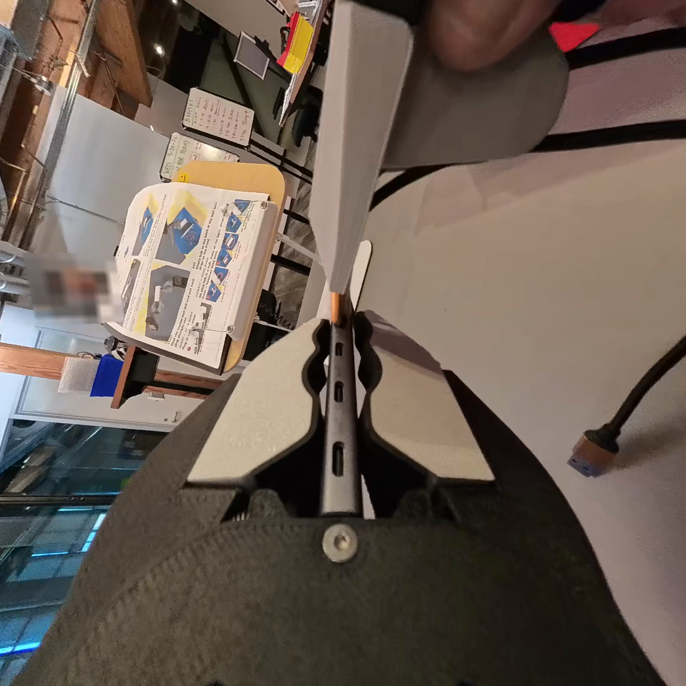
> How far away from the viewer does the surface at column 394, row 283 sit?
approx. 39.0 centimeters
> If you stretched a string from the surface at column 556, row 115 straight to the surface at column 239, row 516, how long would it be?
approx. 11.4 centimeters
> Give the depth of the surface at column 657, row 359 relative to the camera.
approx. 15.3 centimeters
> Seen from the camera, which is farther off, the surface at column 262, row 682 or the surface at column 556, row 115?
the surface at column 556, row 115
> For this photo, is the surface at column 259, row 51 or the surface at column 239, row 516 closer to the camera?
the surface at column 239, row 516
> Measure the surface at column 394, row 283 to the surface at column 238, row 55, straight line.
approx. 358.2 centimeters
> Report the point-to-point distance between the surface at column 259, row 51 and the surface at column 657, row 359.
approx. 409.0 centimeters
